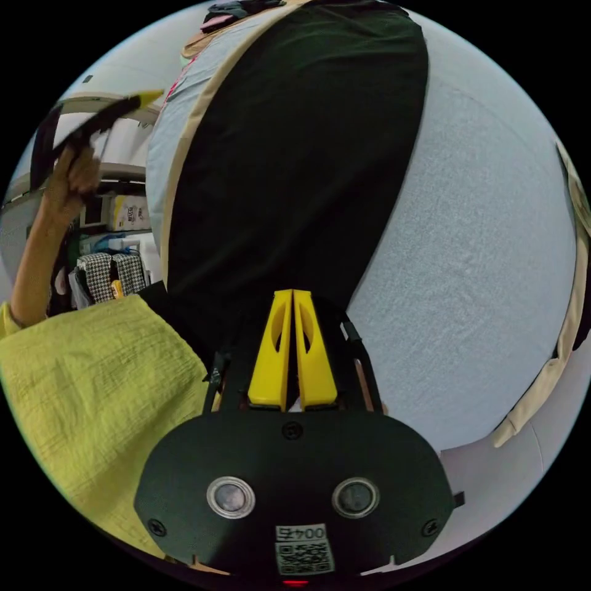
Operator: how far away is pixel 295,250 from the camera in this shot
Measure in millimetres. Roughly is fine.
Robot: 283 mm
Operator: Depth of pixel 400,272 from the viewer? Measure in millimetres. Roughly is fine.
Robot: 263 mm
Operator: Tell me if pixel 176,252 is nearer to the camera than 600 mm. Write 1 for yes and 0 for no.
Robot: 1
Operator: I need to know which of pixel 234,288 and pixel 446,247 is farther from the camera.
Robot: Pixel 234,288
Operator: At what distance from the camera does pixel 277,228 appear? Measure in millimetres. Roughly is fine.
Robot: 278 mm
